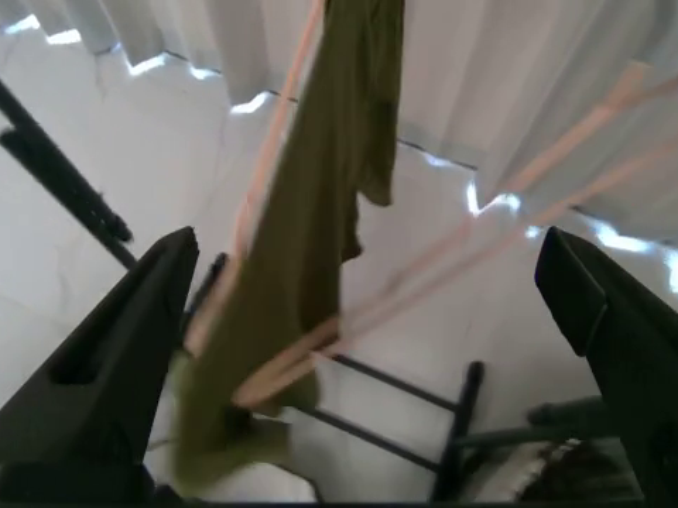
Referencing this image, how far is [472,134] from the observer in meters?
1.247

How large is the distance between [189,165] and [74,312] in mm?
520

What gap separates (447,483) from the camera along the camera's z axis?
1019 millimetres

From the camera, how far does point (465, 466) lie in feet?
3.295

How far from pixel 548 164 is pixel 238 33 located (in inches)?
34.78

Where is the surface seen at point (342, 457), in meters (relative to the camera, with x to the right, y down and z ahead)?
(0.007, 0.477, 1.063)

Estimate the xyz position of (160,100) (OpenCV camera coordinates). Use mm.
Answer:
(-575, -493, 1451)

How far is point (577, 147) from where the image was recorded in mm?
1021

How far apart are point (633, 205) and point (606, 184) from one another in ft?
0.336

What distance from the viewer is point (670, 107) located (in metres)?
0.907

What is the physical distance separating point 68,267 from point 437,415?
40.95 inches

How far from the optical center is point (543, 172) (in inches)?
45.36

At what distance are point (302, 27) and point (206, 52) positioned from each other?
16.34 inches

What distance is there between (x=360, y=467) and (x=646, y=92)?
38.61 inches

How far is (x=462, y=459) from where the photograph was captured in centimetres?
102.8

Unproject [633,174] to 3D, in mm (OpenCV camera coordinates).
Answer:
(718, -195, 1109)

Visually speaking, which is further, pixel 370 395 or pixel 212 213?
pixel 212 213

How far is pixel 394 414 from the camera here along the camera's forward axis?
1.106 metres

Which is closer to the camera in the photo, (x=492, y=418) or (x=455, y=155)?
(x=492, y=418)

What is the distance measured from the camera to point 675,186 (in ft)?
3.549

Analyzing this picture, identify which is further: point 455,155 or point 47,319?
point 455,155
